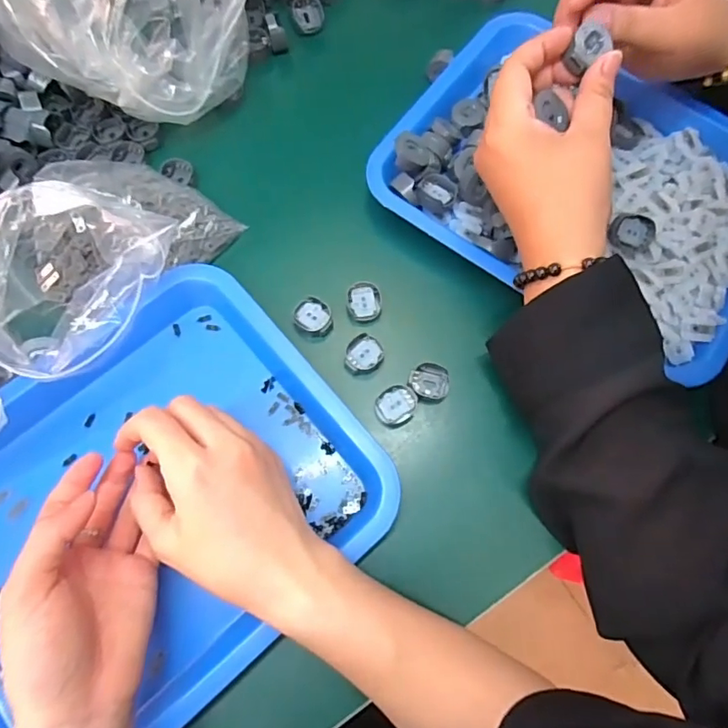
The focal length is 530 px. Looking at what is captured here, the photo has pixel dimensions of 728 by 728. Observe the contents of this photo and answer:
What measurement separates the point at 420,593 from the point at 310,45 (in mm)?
463

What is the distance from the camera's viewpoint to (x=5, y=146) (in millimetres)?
399

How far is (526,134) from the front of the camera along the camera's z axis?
0.955 ft

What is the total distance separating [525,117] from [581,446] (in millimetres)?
186

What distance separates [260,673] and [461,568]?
5.73 inches

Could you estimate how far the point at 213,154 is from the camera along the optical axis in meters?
0.43

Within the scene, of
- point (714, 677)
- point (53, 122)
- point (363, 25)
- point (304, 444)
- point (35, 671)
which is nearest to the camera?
point (35, 671)

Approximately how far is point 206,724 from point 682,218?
460 mm

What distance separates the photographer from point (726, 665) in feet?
0.85

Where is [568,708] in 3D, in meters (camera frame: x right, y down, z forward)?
(0.108, 0.182, 0.283)

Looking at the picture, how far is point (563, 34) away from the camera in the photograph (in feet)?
0.98

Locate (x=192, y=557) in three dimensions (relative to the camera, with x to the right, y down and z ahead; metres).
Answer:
(-0.084, 0.094, 0.261)

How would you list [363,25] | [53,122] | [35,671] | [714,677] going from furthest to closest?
[363,25] > [53,122] > [714,677] > [35,671]

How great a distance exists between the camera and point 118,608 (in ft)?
0.93

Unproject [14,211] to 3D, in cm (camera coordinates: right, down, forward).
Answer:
(-18.1, -7.9, 27.3)

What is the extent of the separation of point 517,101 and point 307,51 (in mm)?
260

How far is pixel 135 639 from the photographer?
0.905 feet

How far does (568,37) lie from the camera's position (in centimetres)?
30.1

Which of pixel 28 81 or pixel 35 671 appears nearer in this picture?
pixel 35 671

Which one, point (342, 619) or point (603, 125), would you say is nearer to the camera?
point (342, 619)

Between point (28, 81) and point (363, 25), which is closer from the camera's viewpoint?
point (28, 81)

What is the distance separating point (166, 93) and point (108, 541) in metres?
0.31

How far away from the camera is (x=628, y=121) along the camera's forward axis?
419mm
